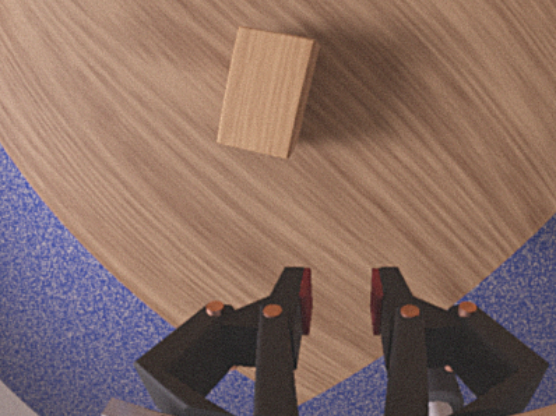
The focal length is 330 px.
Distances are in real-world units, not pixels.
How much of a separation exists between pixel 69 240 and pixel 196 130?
150.6 centimetres

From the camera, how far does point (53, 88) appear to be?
26.8 cm

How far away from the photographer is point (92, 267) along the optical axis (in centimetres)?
142.8

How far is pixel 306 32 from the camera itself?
0.701 feet

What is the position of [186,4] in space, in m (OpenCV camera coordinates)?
(-0.078, -0.153, 0.220)

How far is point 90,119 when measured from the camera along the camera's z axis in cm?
27.2

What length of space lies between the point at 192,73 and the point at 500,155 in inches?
9.99

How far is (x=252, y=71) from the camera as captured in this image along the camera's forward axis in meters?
0.189

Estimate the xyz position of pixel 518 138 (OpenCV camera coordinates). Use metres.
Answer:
(0.190, -0.053, 0.210)

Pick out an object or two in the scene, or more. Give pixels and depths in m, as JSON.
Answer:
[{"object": "block", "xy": [267, 91], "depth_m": 0.192}]

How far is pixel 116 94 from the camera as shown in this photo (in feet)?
0.846

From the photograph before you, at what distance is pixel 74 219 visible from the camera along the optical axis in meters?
0.319

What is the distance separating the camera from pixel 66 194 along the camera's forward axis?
30.9 cm
